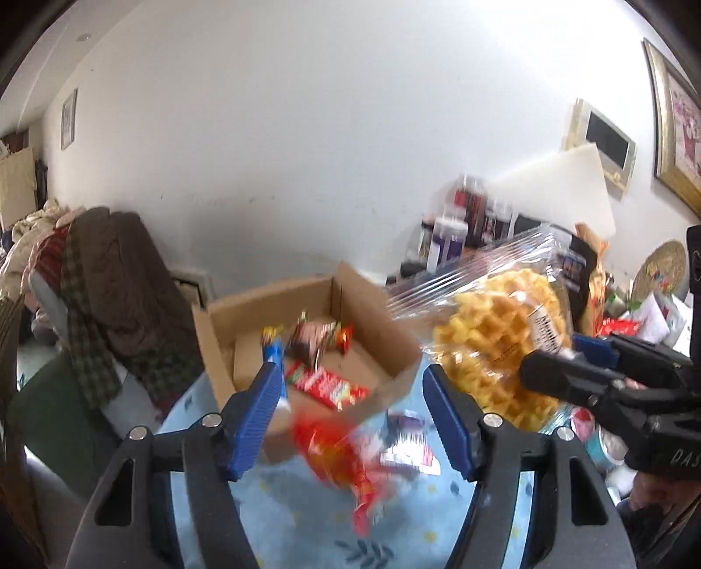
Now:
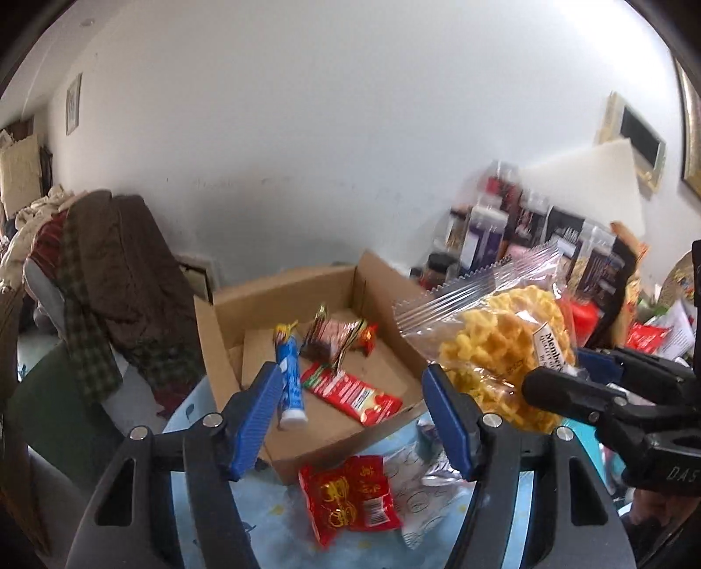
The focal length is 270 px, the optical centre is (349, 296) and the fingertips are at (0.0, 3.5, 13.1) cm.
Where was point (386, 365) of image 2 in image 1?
[360, 361]
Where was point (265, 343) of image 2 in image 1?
[254, 345]
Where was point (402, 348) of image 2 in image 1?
[374, 347]
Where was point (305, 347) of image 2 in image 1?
[288, 348]
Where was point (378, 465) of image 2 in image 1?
[348, 447]
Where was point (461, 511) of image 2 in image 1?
[429, 492]
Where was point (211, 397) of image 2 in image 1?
[211, 396]
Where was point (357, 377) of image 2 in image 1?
[334, 373]
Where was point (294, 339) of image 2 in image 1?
[279, 341]
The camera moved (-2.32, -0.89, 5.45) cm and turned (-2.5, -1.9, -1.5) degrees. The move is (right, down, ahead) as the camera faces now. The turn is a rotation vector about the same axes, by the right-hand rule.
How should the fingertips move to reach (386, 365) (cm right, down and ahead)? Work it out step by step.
In image 1: (360, 361)
Lens distortion: small
Without the rotation = (360, 361) rotated by (2.5, 1.9, 1.5) degrees = (367, 349)
Disparity in x = 367 - 386 = -19 px
Pixels from centre = 367 - 349 = 18 px
Depth = (focal length * move right - pixels from centre * move ahead) / disparity = (270 * (-2.32) - 18 * 5.45) / (-19) = (-626.4 - 98.1) / (-19) = -724.5 / (-19) = 38.1 cm
Right of the camera: about 5.3 cm
Down from the camera: about 10.1 cm
From the fingertips = (right, down, depth) - fingertips = (5.3, 10.1, 38.1) - (0.0, 3.5, 13.1) = (5.3, 6.6, 25.0) cm
Would closing now pinch that exact spot? no
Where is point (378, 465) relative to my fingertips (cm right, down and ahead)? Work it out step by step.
In image 1: (348, 447)
Lens distortion: too large to triangulate
Estimated depth: about 21.8 cm
Right of the camera: about 2.8 cm
Down from the camera: about 16.0 cm
From the fingertips = (right, down, depth) - fingertips = (2.8, 16.0, 21.8) - (0.0, 3.5, 13.1) = (2.8, 12.5, 8.7) cm
Would closing now pinch that exact spot? no
